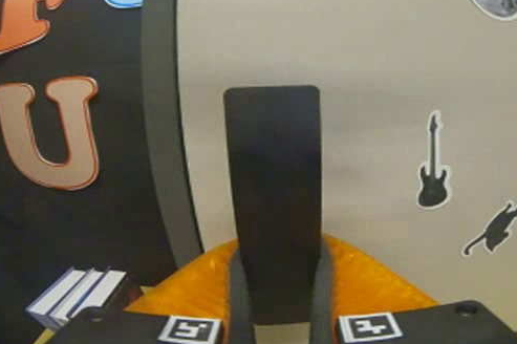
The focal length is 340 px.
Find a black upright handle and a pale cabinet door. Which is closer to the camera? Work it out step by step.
Black upright handle: at (274, 174), depth: about 11.1 cm
Pale cabinet door: at (358, 49), depth: about 15.1 cm
Compare the depths: 11.1 < 15.1
Closer: black upright handle
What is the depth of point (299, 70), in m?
0.149
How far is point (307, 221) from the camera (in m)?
0.115
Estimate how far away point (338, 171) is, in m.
0.161
